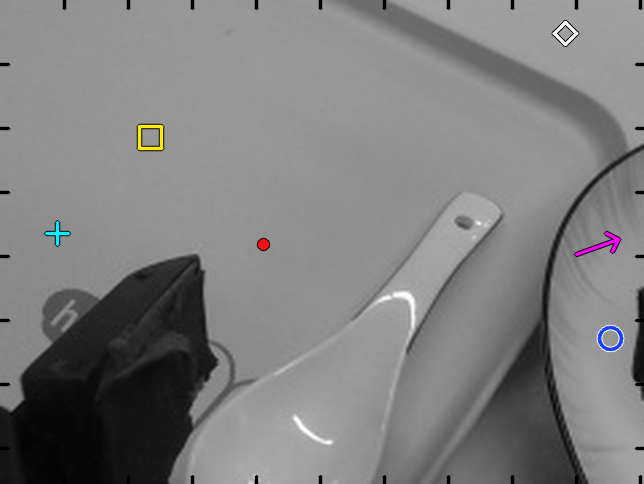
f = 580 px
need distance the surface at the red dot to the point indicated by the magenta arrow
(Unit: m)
0.117 m

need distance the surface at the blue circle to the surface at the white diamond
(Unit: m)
0.159 m

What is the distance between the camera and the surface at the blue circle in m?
0.167 m

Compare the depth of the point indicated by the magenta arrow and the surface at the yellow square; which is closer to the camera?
the point indicated by the magenta arrow

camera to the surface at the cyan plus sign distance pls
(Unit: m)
0.210 m

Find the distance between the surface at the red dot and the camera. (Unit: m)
0.203 m

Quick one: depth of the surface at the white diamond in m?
0.261 m

